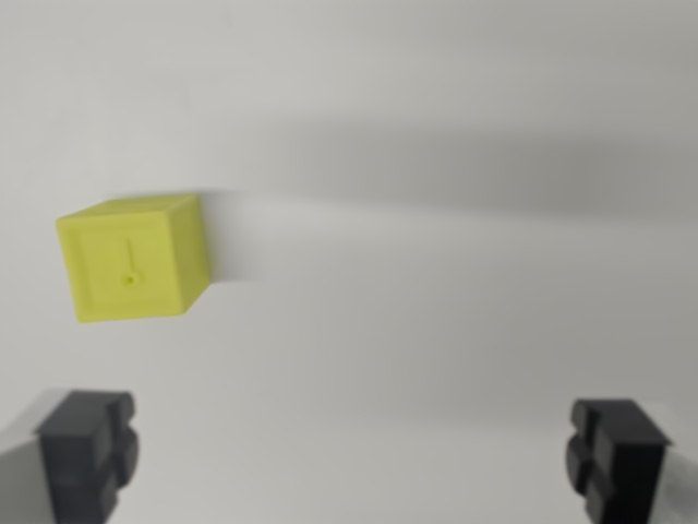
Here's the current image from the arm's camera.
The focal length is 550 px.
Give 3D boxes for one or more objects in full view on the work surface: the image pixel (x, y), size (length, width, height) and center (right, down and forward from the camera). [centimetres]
1. yellow cube: [137, 258], [5.7, 5.5, 5.3], [-11.0, -0.6, 29.8] cm

